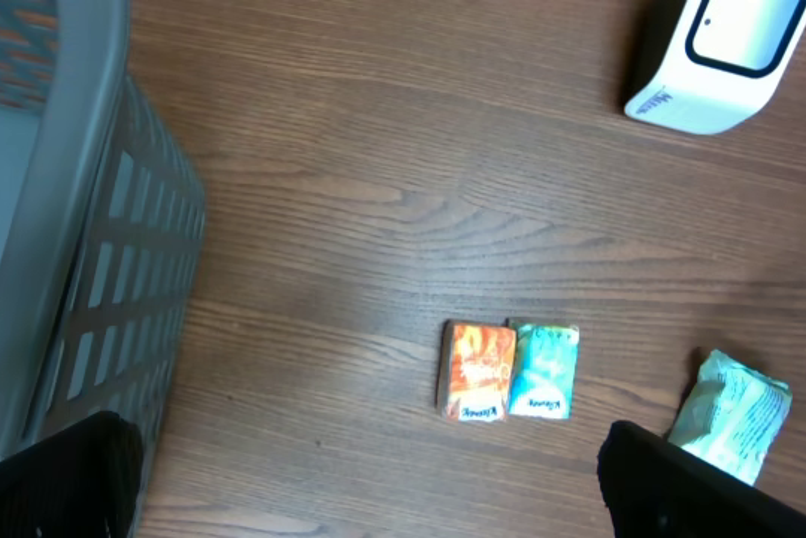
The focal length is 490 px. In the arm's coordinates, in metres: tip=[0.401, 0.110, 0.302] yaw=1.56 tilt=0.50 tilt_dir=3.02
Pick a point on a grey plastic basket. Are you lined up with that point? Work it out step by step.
Grey plastic basket: at (45, 192)
Spot straight below the gripper: (340, 327)
Gap right in the picture ≈ -0.075 m
Gap up in the picture ≈ 0.052 m
Picture right, in the arm's axes = (cos(yaw), sin(yaw)) = (cos(1.56), sin(1.56)) = (0.011, 1.000)
Picture up, in the arm's axes = (-sin(yaw), cos(yaw)) = (-1.000, 0.011)
Move = gap right · picture right + gap up · picture up = -0.075 · (0.011, 1.000) + 0.052 · (-1.000, 0.011) = (-0.053, -0.074) m
Target = tip + move = (0.401, 0.110) + (-0.053, -0.074) = (0.348, 0.036) m
Distance to move = √((-0.053)² + (-0.074)²) = 0.091 m
Lined up (within 0.02 m)? 0.091 ≥ 0.02, so no
